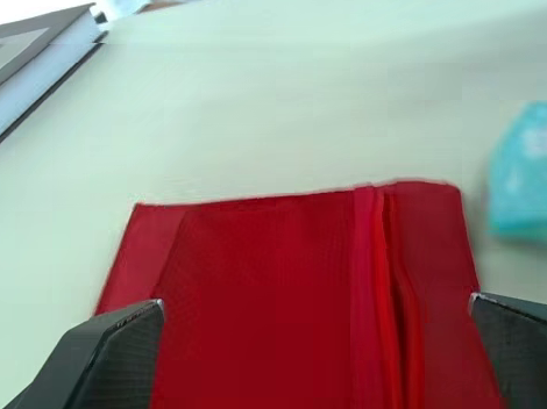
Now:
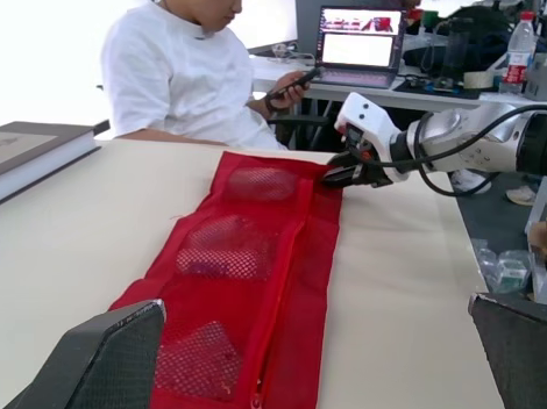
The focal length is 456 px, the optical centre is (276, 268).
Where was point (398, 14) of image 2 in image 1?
out of view
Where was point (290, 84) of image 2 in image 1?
out of view
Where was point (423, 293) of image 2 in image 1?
out of view
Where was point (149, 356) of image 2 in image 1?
on the gripper
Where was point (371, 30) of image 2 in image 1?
out of view
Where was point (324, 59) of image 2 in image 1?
out of view
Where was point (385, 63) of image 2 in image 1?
out of view
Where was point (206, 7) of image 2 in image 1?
out of view
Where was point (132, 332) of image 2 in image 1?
on the gripper
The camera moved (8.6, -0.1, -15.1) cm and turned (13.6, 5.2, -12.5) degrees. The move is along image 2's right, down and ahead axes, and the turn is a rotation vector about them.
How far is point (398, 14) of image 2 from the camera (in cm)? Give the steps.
Same point in image 1: out of view, so can't triangulate
Depth by eye: about 146.9 cm
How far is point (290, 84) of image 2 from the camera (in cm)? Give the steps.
Same point in image 1: out of view, so can't triangulate
Depth by eye: about 125.5 cm
